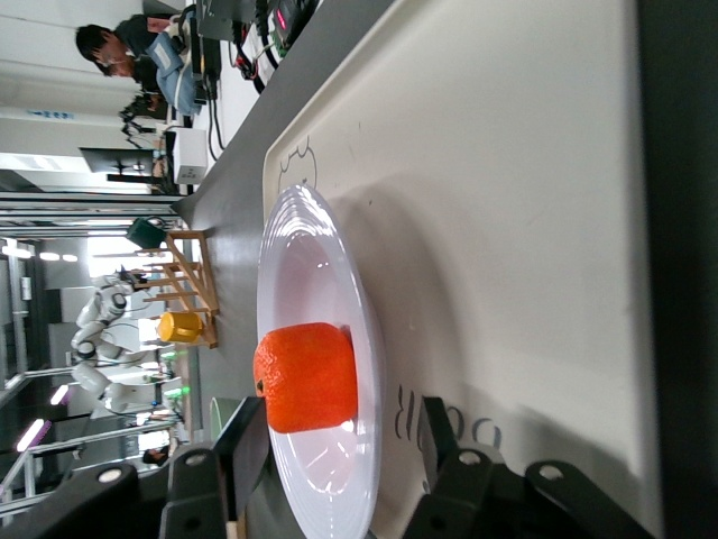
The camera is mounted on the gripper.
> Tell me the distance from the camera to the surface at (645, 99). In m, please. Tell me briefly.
Roughly 0.11 m.
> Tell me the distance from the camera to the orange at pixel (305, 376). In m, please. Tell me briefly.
Roughly 0.24 m.
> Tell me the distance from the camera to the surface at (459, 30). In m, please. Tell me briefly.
Roughly 0.17 m.
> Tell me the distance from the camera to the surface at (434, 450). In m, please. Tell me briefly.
Roughly 0.12 m.
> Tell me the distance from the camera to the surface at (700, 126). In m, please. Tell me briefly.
Roughly 0.10 m.
